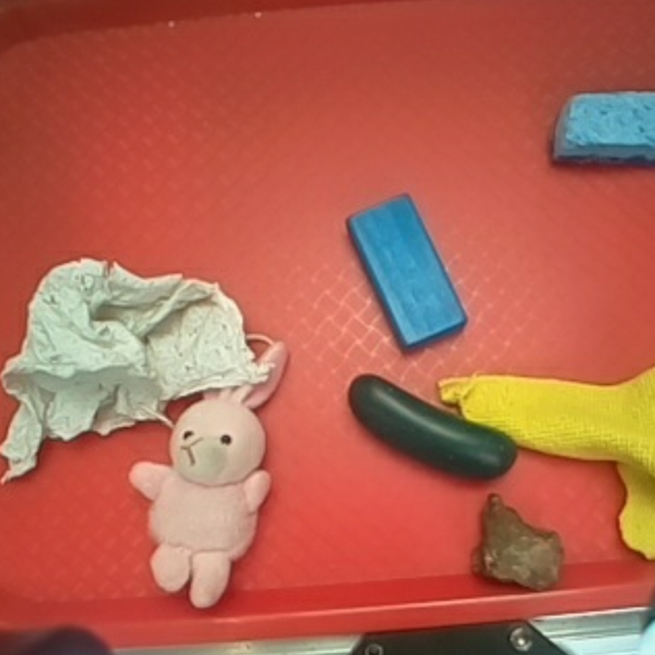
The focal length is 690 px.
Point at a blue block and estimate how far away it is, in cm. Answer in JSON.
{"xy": [405, 270], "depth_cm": 27.9}
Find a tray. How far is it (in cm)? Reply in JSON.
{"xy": [187, 104], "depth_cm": 30.2}
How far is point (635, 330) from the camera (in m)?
0.297
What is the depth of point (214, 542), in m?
0.266
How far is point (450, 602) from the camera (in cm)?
27.1
